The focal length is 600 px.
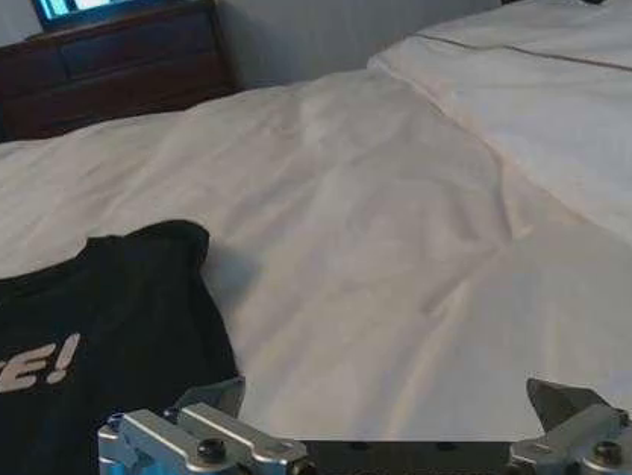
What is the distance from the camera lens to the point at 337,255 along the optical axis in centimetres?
53.5

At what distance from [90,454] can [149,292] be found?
17.4cm

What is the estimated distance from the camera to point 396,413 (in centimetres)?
32.6

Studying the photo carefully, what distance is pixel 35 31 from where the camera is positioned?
3.24 meters

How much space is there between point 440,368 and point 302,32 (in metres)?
3.25

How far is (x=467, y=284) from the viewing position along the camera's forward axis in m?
0.41

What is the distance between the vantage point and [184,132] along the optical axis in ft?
3.83

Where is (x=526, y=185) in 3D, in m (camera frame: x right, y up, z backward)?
(0.222, 0.054, -0.612)

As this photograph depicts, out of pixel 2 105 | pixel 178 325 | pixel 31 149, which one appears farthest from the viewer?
pixel 2 105

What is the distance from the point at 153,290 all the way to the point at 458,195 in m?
0.31

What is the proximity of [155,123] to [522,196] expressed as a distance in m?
1.00

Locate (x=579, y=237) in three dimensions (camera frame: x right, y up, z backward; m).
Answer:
(0.208, 0.000, -0.454)

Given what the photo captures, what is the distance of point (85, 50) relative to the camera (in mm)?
2846

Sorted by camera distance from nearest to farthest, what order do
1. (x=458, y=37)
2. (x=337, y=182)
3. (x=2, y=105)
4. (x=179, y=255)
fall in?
(x=179, y=255)
(x=337, y=182)
(x=458, y=37)
(x=2, y=105)

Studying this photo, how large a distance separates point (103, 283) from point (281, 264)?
160 mm

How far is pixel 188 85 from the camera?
2.93m

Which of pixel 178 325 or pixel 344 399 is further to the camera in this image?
pixel 178 325

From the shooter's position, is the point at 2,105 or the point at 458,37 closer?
the point at 458,37

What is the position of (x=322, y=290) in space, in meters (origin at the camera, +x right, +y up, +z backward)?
(0.005, -0.044, -0.488)

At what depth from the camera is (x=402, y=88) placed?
1073mm

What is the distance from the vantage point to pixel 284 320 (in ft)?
1.51

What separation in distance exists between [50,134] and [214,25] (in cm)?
95.0
